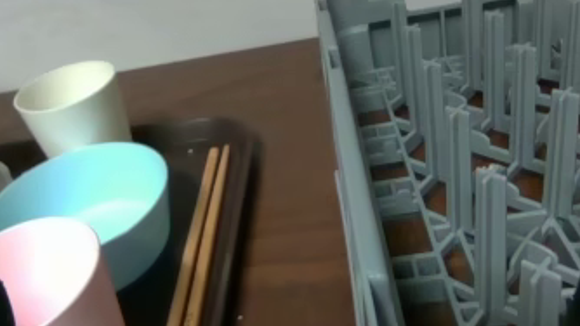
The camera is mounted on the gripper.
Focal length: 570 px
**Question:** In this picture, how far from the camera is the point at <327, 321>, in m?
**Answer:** 0.299 m.

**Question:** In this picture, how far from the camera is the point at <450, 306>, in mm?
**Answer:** 287 mm.

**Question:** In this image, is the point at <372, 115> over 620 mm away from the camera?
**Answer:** No.

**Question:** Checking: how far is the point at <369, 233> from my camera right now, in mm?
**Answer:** 189 mm.

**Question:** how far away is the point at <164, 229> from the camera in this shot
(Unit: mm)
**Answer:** 353 mm.

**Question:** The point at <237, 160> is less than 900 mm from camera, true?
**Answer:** Yes.

